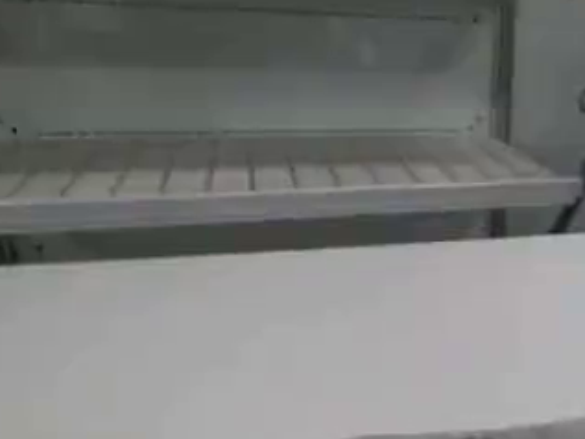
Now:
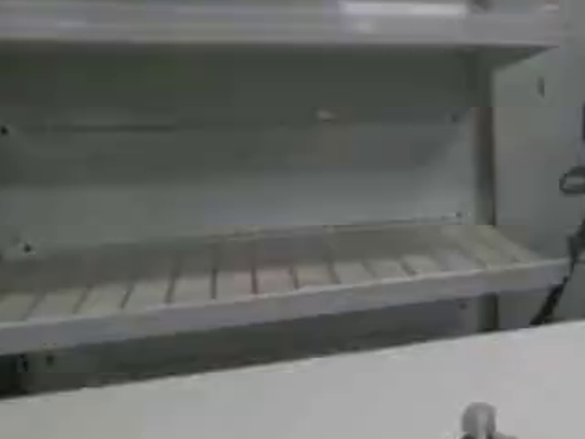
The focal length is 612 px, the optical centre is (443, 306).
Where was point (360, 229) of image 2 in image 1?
[366, 135]
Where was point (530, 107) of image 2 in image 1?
[556, 13]
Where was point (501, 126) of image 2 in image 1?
[522, 32]
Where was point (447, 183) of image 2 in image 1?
[459, 92]
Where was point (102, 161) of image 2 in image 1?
[94, 39]
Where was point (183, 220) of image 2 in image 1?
[180, 111]
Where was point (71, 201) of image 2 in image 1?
[60, 81]
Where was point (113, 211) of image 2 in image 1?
[106, 95]
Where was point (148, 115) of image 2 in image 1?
out of view
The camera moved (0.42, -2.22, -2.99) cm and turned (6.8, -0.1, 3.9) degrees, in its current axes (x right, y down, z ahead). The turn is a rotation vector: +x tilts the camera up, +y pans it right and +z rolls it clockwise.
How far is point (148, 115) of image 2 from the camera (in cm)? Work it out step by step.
In image 1: out of view, so can't triangulate
Depth ≈ 105.0 cm
